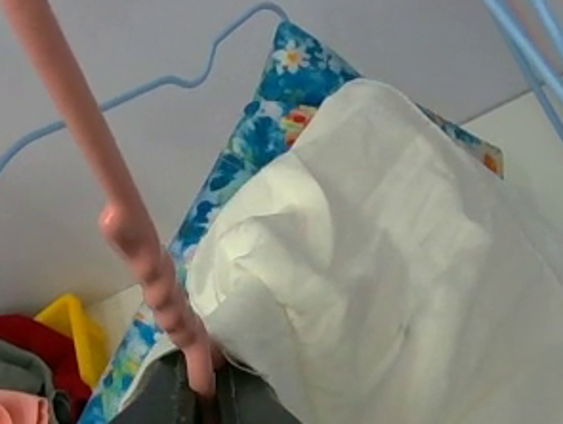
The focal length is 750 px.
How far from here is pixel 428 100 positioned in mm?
722

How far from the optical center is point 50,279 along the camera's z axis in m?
0.85

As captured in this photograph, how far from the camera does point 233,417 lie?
10.0cm

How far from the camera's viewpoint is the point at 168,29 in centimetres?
61.4

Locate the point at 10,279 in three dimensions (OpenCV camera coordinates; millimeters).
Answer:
(-314, 78, 840)

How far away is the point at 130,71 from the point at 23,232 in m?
0.25

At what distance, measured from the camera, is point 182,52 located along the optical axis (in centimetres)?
63.3

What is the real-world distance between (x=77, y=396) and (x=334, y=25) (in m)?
0.42

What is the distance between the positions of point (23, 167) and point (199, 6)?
0.796 feet

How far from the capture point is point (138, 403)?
0.341 feet

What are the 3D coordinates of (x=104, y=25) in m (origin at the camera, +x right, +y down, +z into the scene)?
(-0.143, -0.149, 0.600)

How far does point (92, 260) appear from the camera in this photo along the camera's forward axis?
836mm

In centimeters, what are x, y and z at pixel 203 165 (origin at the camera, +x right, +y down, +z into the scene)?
(-7.9, -4.6, 74.5)

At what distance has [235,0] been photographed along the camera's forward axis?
60.3 cm

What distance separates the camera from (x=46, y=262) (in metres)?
0.83
